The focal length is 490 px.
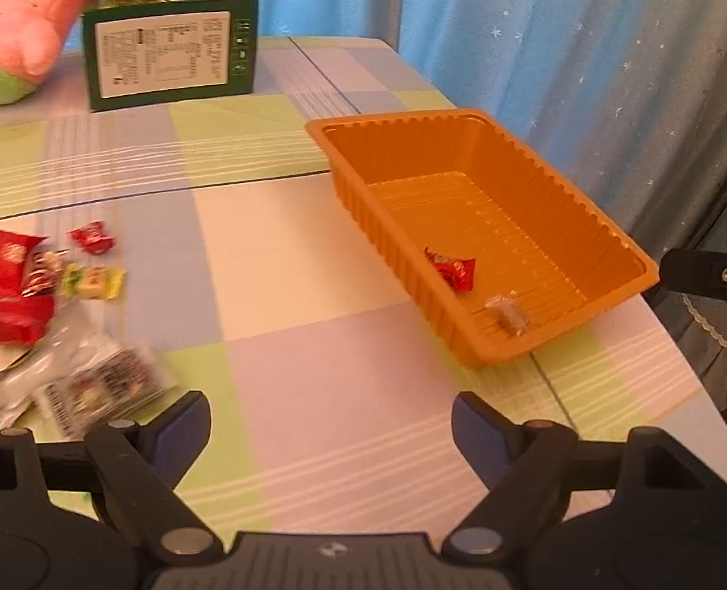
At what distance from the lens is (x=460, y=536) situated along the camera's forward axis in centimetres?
6.3

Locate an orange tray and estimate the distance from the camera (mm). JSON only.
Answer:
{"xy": [346, 133], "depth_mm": 429}

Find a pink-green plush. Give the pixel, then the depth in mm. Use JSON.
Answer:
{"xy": [15, 39], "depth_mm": 412}

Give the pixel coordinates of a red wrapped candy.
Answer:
(453, 266)

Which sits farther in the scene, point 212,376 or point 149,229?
point 149,229

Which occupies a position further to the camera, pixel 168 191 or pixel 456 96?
pixel 456 96

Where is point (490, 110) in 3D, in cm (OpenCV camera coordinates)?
(26.4, -37.4, 94.1)

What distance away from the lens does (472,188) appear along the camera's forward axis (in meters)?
0.504

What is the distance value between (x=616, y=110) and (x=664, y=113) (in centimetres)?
12.1

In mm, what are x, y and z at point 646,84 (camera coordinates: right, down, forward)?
(654, -470, 919)

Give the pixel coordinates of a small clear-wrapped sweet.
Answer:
(508,316)

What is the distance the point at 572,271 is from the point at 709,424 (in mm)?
193

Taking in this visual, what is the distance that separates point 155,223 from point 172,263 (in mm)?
52

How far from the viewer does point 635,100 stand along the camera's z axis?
0.956 m

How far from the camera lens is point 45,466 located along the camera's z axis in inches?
3.14

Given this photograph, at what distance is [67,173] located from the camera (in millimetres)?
400

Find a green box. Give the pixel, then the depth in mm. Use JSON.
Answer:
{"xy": [169, 53], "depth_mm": 473}

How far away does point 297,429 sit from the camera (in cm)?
29.1

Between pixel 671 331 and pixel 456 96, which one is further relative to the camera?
pixel 671 331

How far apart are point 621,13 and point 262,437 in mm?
1047

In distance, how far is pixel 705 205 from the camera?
1.109 metres

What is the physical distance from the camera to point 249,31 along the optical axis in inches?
19.61
